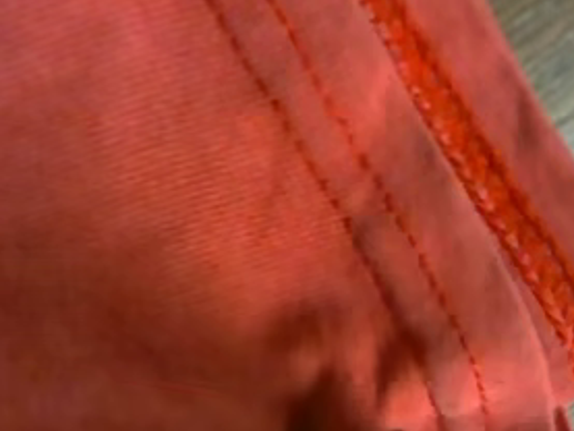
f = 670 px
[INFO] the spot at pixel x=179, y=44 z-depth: 9 centimetres
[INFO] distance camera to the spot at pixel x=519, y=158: 9 centimetres
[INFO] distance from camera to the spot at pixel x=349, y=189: 9 centimetres
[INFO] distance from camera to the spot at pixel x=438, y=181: 9 centimetres
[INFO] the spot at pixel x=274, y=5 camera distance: 8 centimetres
